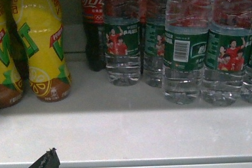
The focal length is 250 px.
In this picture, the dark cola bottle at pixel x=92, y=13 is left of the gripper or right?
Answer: Left.
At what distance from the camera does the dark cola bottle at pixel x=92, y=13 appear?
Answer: About 44.7 cm.
